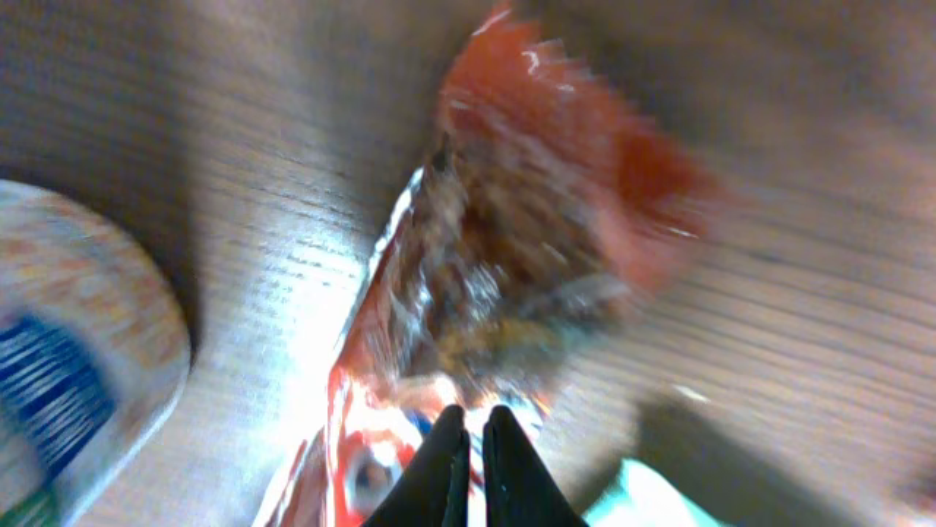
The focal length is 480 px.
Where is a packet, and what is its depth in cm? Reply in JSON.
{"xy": [92, 328], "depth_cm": 7.9}
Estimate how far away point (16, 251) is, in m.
0.075
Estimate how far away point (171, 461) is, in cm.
12.3
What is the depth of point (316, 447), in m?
0.113
